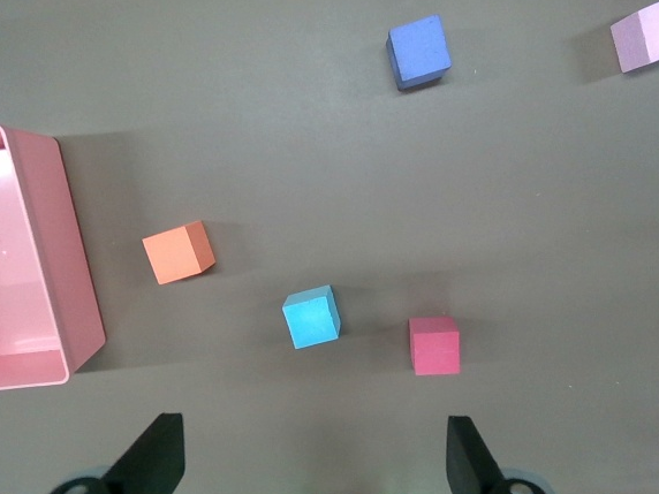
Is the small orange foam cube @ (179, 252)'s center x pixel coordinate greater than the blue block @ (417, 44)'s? no
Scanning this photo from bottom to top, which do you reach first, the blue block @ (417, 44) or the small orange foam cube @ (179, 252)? the small orange foam cube
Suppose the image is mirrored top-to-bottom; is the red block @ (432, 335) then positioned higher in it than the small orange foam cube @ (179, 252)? yes
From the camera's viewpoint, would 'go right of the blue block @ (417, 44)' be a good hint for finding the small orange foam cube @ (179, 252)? no
